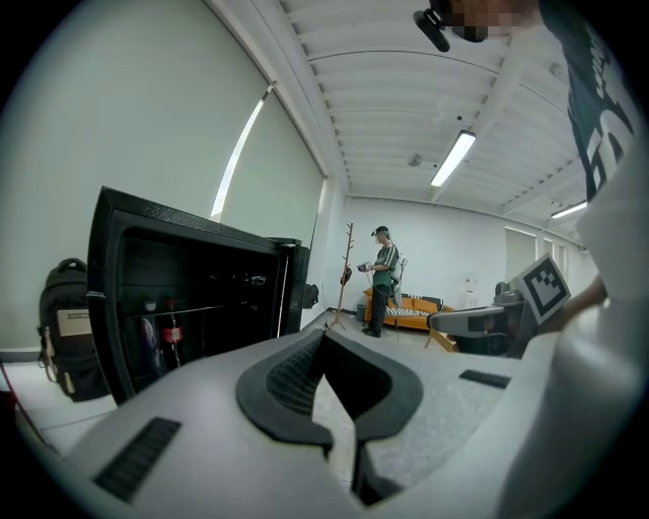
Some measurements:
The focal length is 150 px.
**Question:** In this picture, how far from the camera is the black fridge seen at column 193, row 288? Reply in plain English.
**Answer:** It's roughly 1.4 feet from the lens.

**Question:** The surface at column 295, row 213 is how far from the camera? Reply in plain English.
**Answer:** About 6.1 feet from the camera.

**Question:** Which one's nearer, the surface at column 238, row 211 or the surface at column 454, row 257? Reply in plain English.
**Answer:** The surface at column 238, row 211 is in front.

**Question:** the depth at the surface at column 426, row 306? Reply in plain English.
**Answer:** 8.6 feet, roughly.

